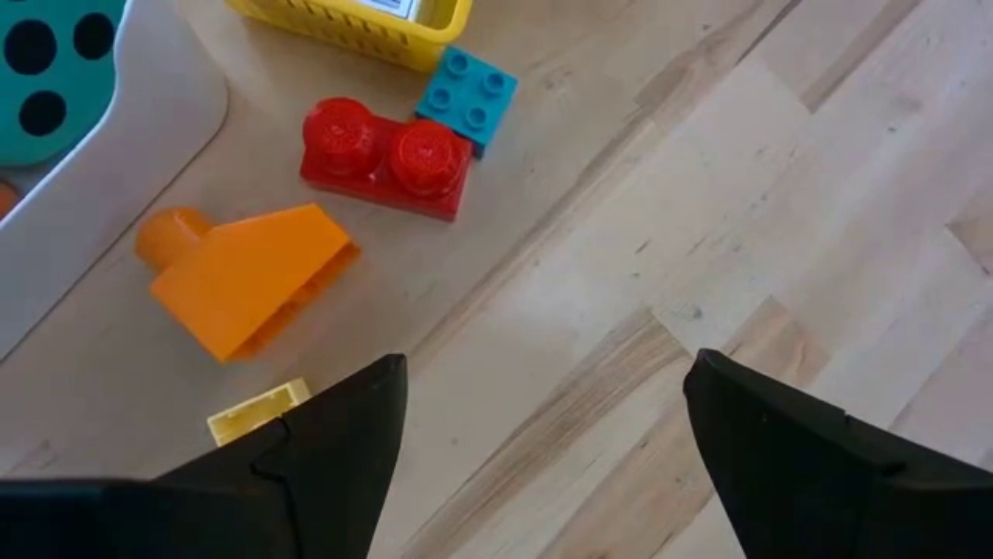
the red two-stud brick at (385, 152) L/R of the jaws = left
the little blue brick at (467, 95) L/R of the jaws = left
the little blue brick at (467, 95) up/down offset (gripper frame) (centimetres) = up 6
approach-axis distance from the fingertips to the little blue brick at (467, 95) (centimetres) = 12
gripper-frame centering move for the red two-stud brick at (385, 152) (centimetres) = left 5 / up 4
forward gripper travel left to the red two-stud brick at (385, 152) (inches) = 4
